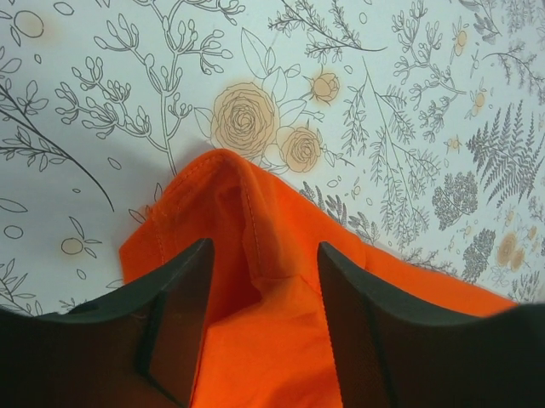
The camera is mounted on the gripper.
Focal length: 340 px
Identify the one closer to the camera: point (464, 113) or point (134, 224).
Point (134, 224).
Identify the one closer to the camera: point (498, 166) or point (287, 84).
Point (287, 84).
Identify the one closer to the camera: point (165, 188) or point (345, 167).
Point (165, 188).
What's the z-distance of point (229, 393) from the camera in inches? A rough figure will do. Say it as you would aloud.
Eight inches.
